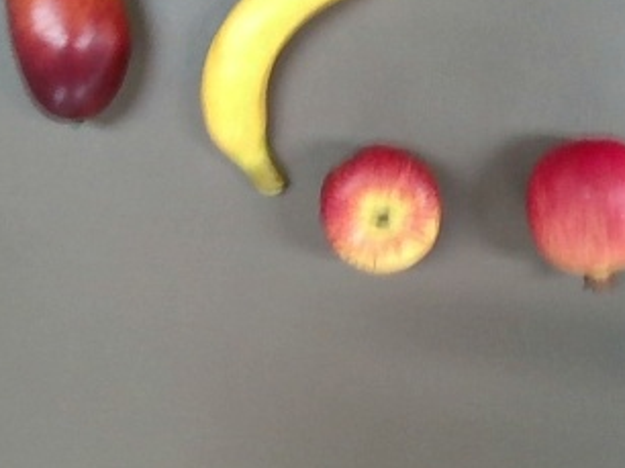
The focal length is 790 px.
Width of the apple near (x=378, y=209) please. Tell me briefly. -> I'd estimate 2.6 inches.
How far does the camera sit from the apple near (x=378, y=209)? Tell me briefly. -> The depth is 17.2 inches.
